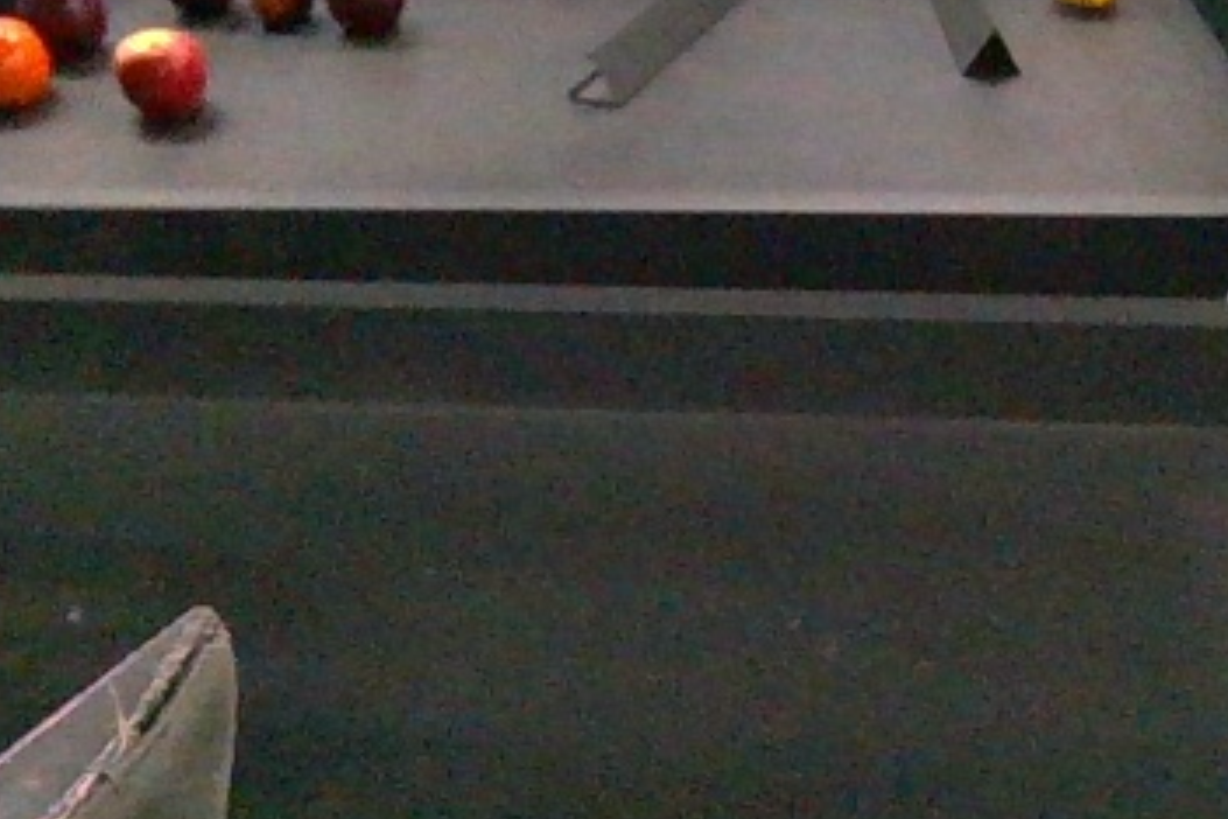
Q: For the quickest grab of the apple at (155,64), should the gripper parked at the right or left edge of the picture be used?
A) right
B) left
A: B) left
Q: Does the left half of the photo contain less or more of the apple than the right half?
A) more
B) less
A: A) more
